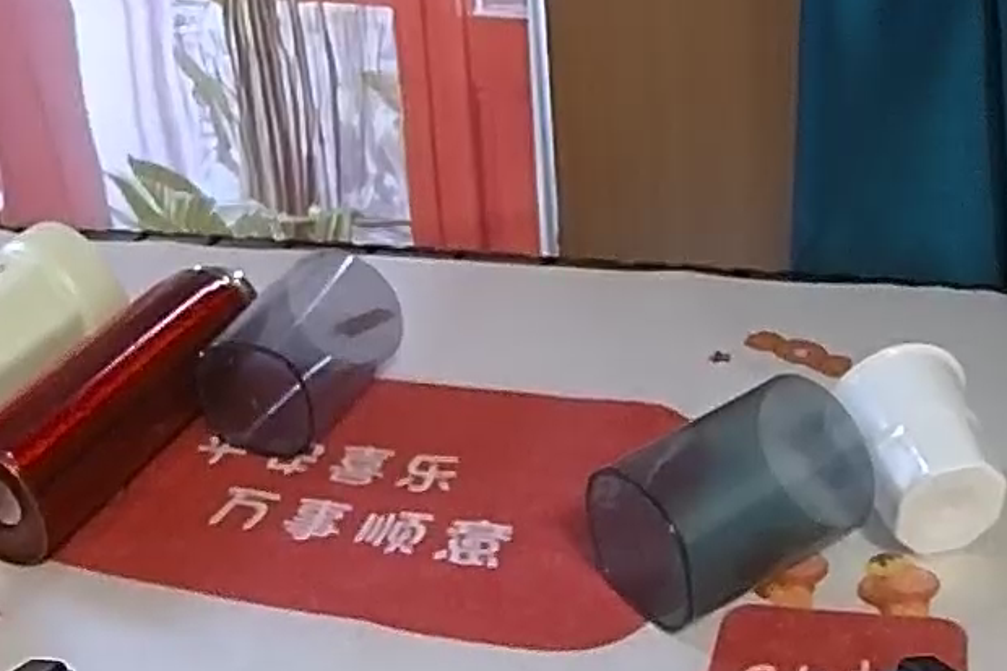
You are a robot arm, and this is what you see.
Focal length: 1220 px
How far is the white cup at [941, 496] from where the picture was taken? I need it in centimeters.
44.1 centimeters
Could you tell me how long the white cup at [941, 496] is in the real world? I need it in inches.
3.3 inches
